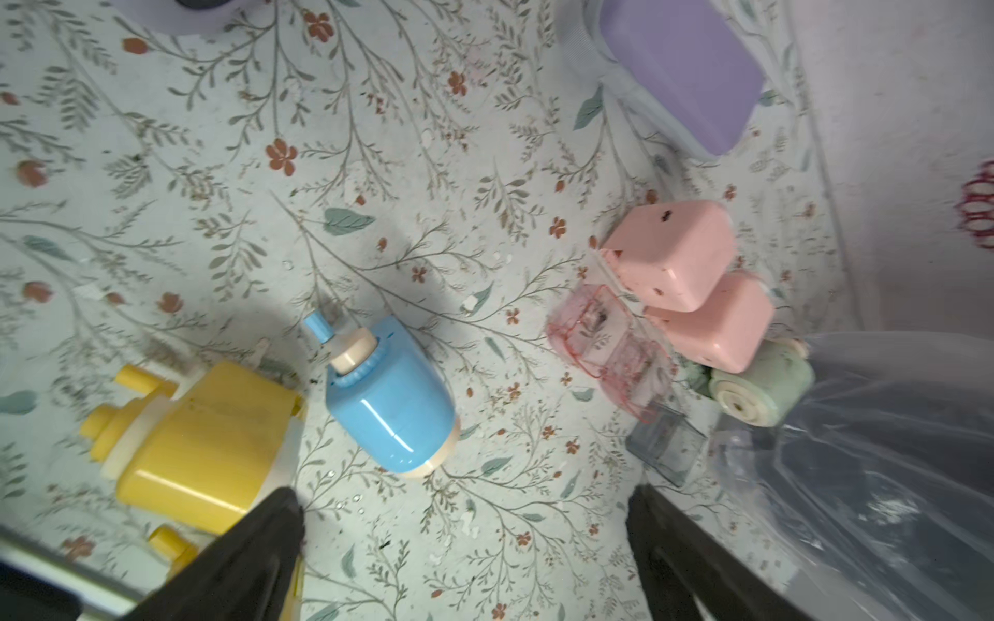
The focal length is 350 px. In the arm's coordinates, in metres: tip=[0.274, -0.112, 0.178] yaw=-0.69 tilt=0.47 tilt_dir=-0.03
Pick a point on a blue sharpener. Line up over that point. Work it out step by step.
Blue sharpener: at (392, 398)
Spot straight below the gripper: (407, 380)
Offset right in the picture ≈ -0.008 m
Offset up in the picture ≈ -0.007 m
Picture right, in the arm's axes = (cos(yaw), sin(yaw)) = (cos(-0.69), sin(-0.69)) = (0.771, -0.637)
Picture up, in the arm's axes = (-sin(yaw), cos(yaw)) = (0.637, 0.771)
Move = offset right × picture right + offset up × picture up = -0.008 × (0.771, -0.637) + (-0.007) × (0.637, 0.771) = (-0.011, 0.000) m
New position = tip + move = (0.274, -0.112) + (-0.011, 0.000) = (0.263, -0.112) m
Distance to move = √((-0.011)² + 0.000²) = 0.011 m
Lined up to begin with (within 0.02 m)? 0.011 < 0.02, so yes
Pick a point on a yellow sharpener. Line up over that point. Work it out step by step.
Yellow sharpener: at (199, 436)
Spot straight below the gripper: (407, 380)
Offset right in the picture ≈ -0.091 m
Offset up in the picture ≈ -0.013 m
Picture right, in the arm's axes = (cos(yaw), sin(yaw)) = (cos(-0.69), sin(-0.69)) = (0.771, -0.637)
Picture up, in the arm's axes = (-sin(yaw), cos(yaw)) = (0.637, 0.771)
Move = offset right × picture right + offset up × picture up = -0.091 × (0.771, -0.637) + (-0.013) × (0.637, 0.771) = (-0.078, 0.048) m
New position = tip + move = (0.274, -0.112) + (-0.078, 0.048) = (0.196, -0.064) m
Distance to move = √((-0.078)² + 0.048²) = 0.092 m
Lined up to begin with (within 0.02 m)? 0.092 ≥ 0.02, so no
